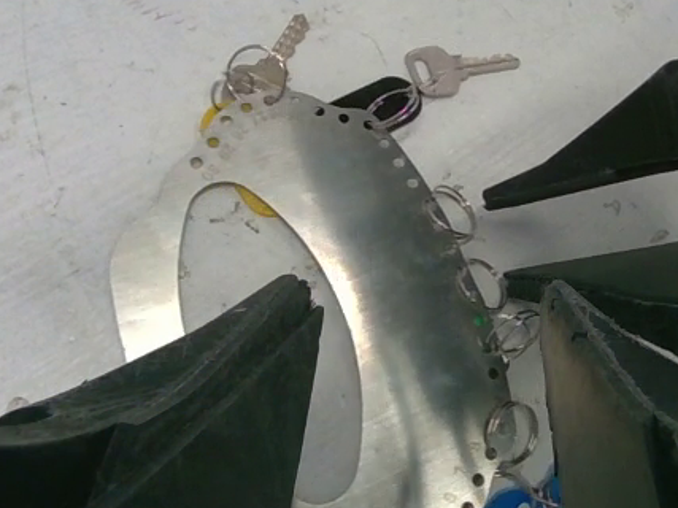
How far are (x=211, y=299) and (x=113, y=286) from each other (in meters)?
0.031

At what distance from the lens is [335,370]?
0.791ft

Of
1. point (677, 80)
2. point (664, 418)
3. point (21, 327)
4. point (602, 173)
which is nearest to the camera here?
point (664, 418)

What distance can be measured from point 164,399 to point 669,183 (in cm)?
26.9

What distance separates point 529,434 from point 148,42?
0.204 meters

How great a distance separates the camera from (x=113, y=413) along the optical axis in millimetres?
80

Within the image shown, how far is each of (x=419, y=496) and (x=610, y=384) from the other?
0.533ft

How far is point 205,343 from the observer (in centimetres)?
10.6

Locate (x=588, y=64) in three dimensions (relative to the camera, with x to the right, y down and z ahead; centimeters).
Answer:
(11.6, -8.8, 30.3)

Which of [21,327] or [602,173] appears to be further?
[21,327]

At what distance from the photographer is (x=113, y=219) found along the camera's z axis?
24.7cm

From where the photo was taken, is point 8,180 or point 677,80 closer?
point 677,80

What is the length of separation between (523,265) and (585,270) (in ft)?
0.128

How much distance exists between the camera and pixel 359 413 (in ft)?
0.782

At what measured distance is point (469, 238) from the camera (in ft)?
0.864

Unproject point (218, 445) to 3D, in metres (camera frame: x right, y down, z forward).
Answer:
(-0.015, 0.024, 0.093)

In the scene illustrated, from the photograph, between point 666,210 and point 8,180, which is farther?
point 666,210

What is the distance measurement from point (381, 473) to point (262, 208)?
0.101 metres

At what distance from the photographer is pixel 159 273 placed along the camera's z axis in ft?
0.799

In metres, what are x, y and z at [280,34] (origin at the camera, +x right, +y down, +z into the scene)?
(-0.023, -0.089, 0.280)

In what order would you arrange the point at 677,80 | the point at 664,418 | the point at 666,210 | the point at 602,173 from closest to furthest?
the point at 664,418
the point at 677,80
the point at 602,173
the point at 666,210

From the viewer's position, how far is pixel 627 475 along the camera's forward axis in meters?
0.070

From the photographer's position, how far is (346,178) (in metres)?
0.261
